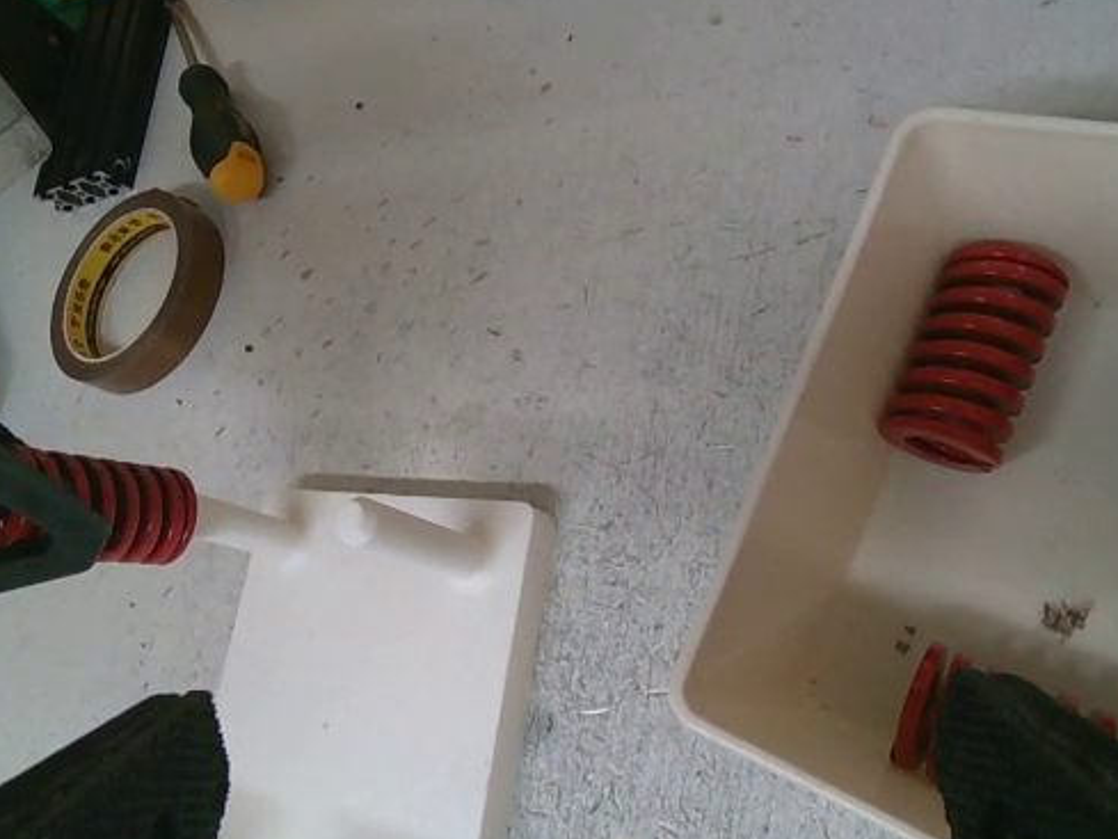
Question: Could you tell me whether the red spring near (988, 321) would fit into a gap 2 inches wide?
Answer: Yes

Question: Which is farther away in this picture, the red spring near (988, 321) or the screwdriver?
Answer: screwdriver

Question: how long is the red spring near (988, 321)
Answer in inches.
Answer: 2.3

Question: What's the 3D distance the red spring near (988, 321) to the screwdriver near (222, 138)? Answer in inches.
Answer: 13.2

